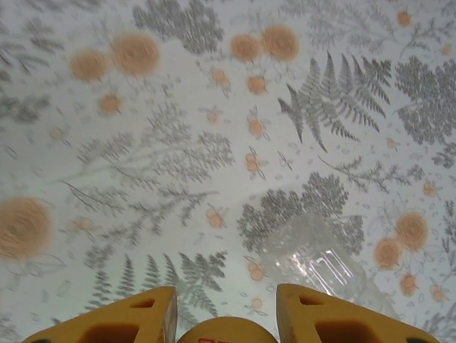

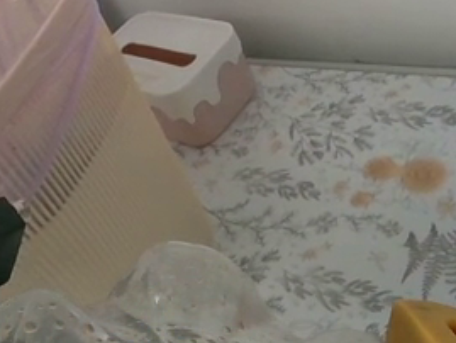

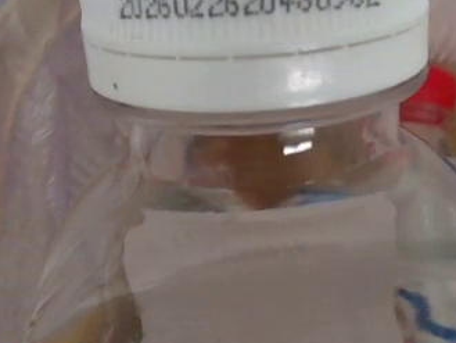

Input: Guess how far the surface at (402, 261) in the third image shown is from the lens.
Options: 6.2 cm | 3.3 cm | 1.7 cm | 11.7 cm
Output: 6.2 cm
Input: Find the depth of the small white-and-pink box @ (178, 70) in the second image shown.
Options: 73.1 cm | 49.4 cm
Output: 73.1 cm
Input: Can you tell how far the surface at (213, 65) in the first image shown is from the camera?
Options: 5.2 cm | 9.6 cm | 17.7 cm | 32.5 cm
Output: 32.5 cm
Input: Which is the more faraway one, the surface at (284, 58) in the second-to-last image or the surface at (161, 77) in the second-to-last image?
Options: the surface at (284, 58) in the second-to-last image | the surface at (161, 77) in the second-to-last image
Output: the surface at (284, 58) in the second-to-last image
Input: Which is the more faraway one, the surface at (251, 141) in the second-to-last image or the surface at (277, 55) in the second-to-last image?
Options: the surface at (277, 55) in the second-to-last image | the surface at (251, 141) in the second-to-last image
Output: the surface at (277, 55) in the second-to-last image
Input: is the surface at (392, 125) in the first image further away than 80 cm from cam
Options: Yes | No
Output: No
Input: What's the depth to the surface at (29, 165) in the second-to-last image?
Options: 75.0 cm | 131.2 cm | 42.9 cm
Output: 42.9 cm
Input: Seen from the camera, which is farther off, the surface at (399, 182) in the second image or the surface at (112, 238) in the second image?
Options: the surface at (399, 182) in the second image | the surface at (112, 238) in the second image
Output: the surface at (399, 182) in the second image
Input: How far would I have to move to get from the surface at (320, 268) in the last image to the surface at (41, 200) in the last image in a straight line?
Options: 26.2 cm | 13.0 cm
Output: 13.0 cm
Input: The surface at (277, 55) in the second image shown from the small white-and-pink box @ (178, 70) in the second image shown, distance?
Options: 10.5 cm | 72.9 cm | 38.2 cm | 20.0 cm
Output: 20.0 cm
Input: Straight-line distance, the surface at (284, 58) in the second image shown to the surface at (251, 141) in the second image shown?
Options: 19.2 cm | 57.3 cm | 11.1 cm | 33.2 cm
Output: 19.2 cm
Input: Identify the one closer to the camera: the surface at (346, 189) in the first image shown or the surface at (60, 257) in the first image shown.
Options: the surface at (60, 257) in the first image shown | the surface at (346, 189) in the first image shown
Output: the surface at (60, 257) in the first image shown
